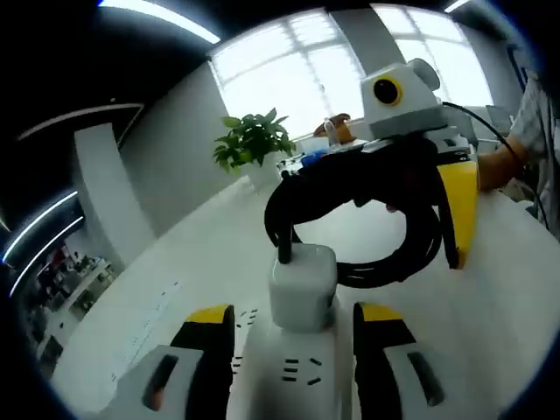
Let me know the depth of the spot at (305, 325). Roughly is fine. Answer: Somewhere near 10 centimetres.
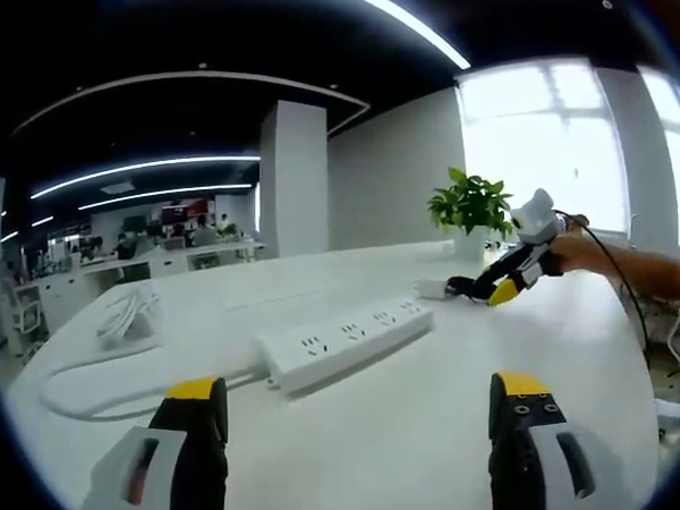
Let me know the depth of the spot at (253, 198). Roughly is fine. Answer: Somewhere near 516 centimetres.
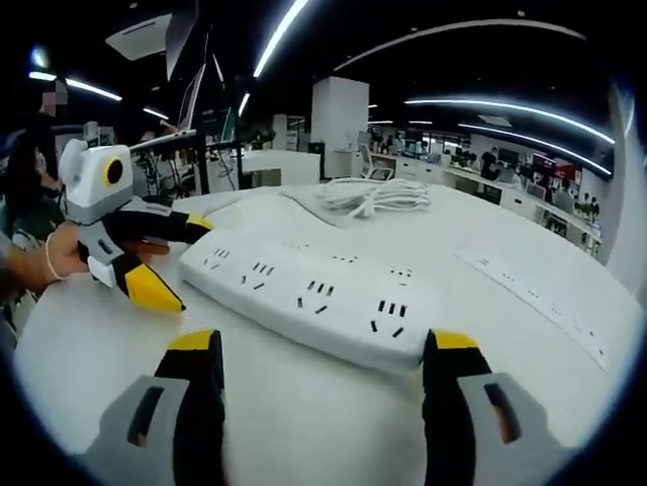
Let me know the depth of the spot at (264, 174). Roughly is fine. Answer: Somewhere near 187 centimetres.
